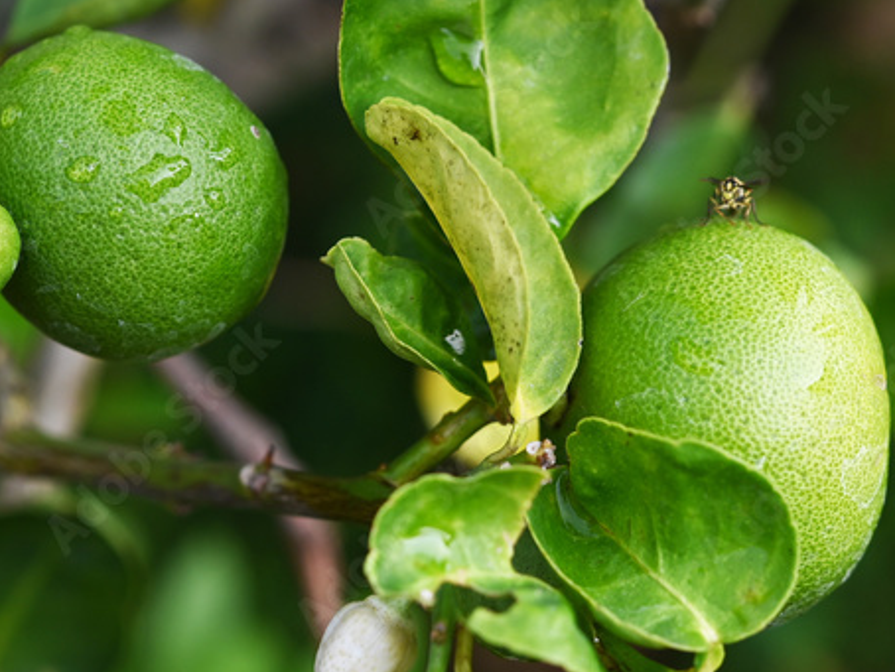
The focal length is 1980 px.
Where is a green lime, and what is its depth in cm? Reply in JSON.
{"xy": [750, 373], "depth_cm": 21.9}
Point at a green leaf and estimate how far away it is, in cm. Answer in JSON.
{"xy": [509, 28], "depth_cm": 23.7}
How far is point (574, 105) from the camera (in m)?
0.237
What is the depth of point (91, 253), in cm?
23.0
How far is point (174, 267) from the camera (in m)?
0.231
